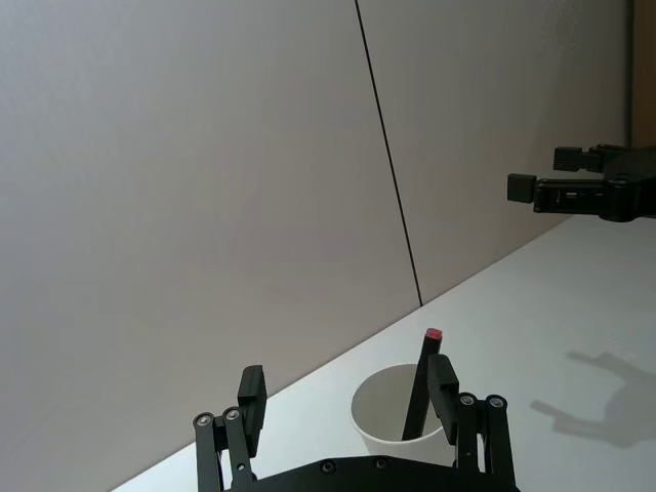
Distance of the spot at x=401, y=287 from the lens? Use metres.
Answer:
about 0.600 metres
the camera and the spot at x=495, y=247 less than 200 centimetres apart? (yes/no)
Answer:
yes
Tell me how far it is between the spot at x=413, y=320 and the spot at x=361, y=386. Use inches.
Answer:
about 11.1 inches
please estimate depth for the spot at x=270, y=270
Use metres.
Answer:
about 0.493 metres
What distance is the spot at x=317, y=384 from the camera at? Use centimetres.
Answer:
about 51.8 centimetres
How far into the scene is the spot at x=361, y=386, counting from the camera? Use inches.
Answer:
about 13.1 inches
